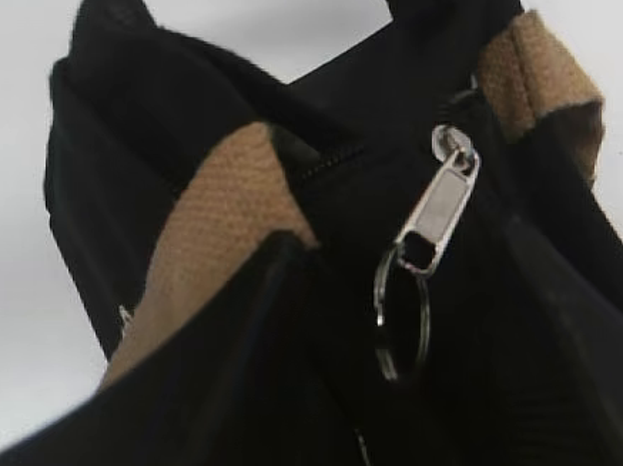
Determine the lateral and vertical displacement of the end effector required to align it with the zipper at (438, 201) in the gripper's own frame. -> 7 mm to the right, then 7 mm up.
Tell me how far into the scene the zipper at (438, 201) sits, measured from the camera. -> 133 mm.
